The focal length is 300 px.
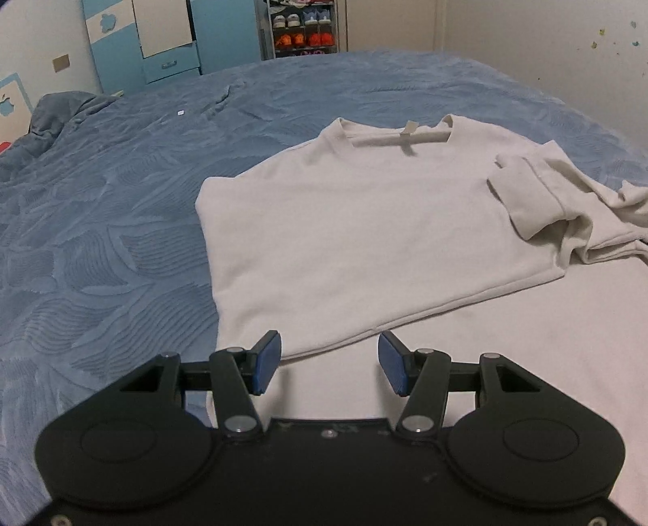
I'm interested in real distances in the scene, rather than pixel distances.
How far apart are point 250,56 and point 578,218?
2.319 meters

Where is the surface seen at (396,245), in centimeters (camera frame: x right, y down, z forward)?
(6.0, -2.0, 25.1)

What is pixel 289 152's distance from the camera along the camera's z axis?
0.355m

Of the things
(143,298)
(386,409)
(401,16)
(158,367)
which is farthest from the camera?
(401,16)

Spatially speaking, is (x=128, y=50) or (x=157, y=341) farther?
(x=128, y=50)

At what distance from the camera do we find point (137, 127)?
1.971 ft

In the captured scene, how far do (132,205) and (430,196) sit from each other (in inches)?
14.84

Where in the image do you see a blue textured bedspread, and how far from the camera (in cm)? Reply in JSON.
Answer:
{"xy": [121, 226], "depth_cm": 32.3}

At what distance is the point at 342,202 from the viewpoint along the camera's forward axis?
11.37 inches

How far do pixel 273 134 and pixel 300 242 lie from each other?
28.3cm

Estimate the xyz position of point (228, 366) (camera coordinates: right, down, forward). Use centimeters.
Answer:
(-3.0, 3.1, 9.0)

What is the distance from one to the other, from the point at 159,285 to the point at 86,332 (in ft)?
0.297

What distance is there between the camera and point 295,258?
0.795 ft

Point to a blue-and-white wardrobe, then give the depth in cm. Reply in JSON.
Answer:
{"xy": [161, 36], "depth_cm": 144.0}

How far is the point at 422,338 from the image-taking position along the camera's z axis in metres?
0.201

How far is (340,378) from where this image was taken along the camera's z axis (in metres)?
0.187

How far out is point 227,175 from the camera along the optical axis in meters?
0.367

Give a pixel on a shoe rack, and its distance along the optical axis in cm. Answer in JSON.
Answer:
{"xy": [301, 28], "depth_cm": 207.2}

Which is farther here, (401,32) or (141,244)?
(401,32)

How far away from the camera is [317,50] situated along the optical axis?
225.0cm
